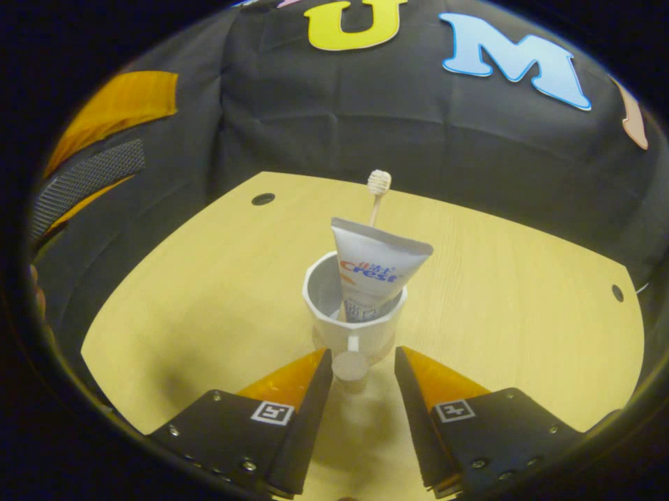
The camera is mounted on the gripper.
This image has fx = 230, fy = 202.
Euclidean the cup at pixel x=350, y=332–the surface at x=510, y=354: 22.1 cm.
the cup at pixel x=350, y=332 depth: 14.3 cm.
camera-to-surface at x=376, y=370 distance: 20.1 cm.
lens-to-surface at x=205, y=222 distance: 43.9 cm.
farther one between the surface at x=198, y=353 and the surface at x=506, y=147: The surface at x=506, y=147.
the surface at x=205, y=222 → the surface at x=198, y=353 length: 32.8 cm.
